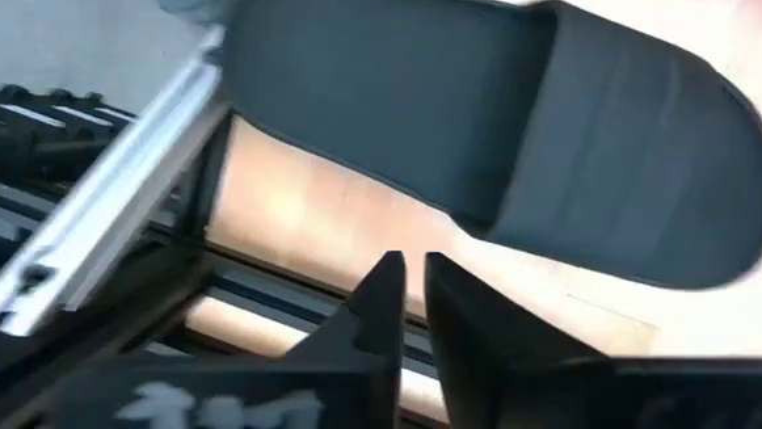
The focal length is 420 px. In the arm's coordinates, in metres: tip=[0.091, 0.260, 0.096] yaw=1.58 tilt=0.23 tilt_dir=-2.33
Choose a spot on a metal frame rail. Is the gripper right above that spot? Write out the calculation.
Metal frame rail: pixel (122, 193)
Where the gripper would land: (426, 202)
Offset right in the image ~ -0.113 m
Offset up in the image ~ 0.009 m
Image right, in the arm's axes = (cos(yaw), sin(yaw)) = (cos(1.58), sin(1.58)) = (-0.009, 1.000)
Image up, in the arm's axes = (-sin(yaw), cos(yaw)) = (-1.000, -0.009)
Move = offset right * image right + offset up * image up = -0.113 * (-0.009, 1.000) + 0.009 * (-1.000, -0.009) = (-0.008, -0.113) m
New position = tip + move = (0.091, 0.260) + (-0.008, -0.113) = (0.083, 0.147) m
Length of the move = sqrt((-0.008)**2 + (-0.113)**2) = 0.113 m
Lined up (within 0.02 m)? 0.113 >= 0.02, so no
